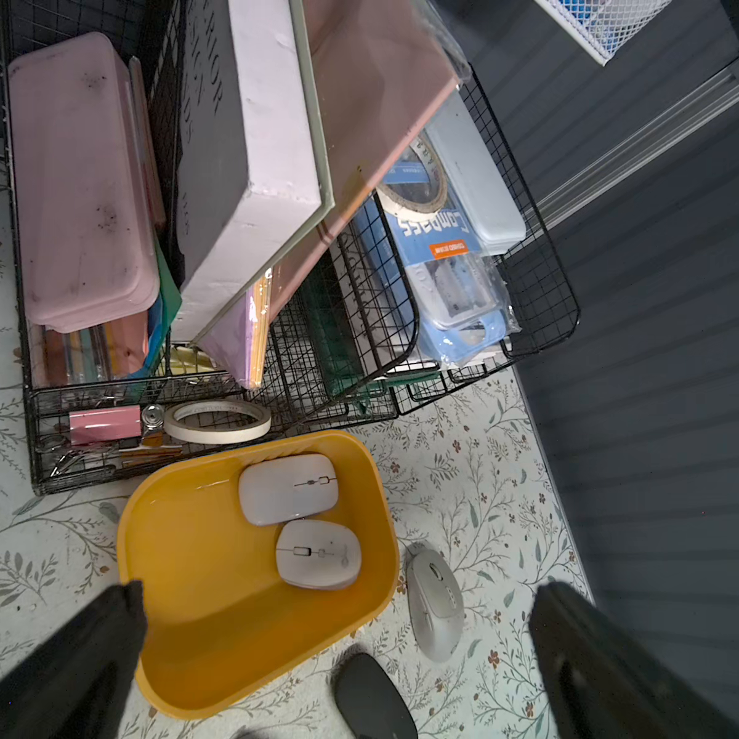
What's the physical length of the white mouse seen at [318, 547]? I need it in centimetres.

8.2 centimeters.

What is the depth value of the white mouse seen at [318, 547]? I need it in centimetres.

39.7 centimeters.

